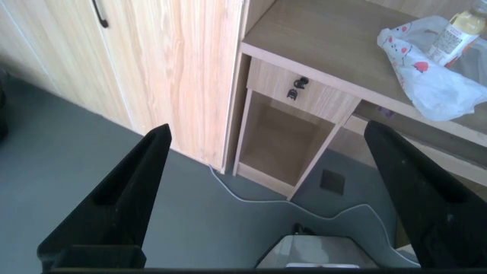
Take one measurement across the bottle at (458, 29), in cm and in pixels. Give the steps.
Actual span: about 6.6 cm
Edge pixels: (449, 21), (473, 42)
Apparent span = sqrt((473 - 449)^2 + (42 - 21)^2) = 32 px
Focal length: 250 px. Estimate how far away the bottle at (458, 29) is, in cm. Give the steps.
Depth = focal length * actual span / apparent span = 250 * 6.6 / 32 = 51.6 cm
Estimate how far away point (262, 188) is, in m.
1.114
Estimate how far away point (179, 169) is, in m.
1.123
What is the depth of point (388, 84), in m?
0.576
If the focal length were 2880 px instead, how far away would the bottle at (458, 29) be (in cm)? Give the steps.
Depth = focal length * actual span / apparent span = 2880 * 6.6 / 32 = 594.0 cm
